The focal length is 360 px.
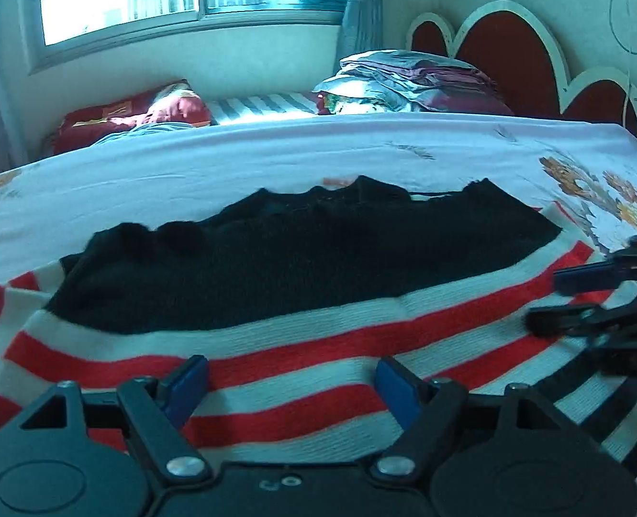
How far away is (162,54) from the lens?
1389 mm

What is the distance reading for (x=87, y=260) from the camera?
0.20m

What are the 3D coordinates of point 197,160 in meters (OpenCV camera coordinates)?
(-0.126, -0.105, 0.353)

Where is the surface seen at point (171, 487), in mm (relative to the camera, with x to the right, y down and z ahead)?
(-26, 41, 51)

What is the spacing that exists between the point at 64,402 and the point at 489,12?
182.4 centimetres

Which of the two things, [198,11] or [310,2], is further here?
[310,2]

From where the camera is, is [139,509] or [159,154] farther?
[159,154]

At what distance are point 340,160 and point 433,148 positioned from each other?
13.5 cm

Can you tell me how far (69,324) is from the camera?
0.16 metres

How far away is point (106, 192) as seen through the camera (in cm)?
29.8

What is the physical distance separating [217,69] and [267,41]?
293 mm

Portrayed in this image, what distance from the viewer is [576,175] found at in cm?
43.3

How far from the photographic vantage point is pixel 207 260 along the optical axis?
8.71 inches

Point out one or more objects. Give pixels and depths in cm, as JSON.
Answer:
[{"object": "bed", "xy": [156, 180], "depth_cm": 31.9}, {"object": "red headboard", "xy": [506, 55], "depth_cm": 121.6}]

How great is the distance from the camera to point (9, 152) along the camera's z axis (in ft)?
3.75

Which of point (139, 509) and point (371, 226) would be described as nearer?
point (139, 509)

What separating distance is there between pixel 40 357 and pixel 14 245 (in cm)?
17.0

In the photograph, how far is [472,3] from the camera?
1334 mm
